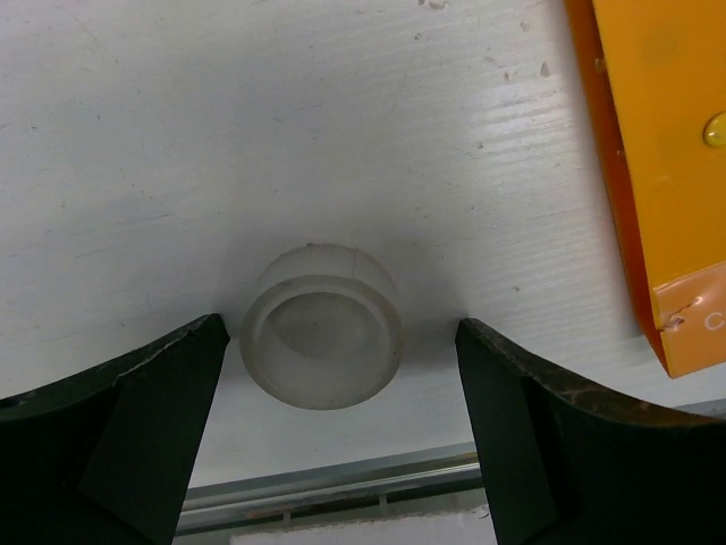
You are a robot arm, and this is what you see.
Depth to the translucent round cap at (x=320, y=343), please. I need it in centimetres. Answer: approximately 15.4 cm
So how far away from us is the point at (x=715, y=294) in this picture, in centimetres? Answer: approximately 12.9 cm
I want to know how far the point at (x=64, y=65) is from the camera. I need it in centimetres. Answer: approximately 11.1 cm
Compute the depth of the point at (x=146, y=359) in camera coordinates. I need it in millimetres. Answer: approximately 103 mm
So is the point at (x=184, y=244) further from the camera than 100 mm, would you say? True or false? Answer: true
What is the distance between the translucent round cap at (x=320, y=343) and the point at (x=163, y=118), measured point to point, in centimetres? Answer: approximately 8.4 cm
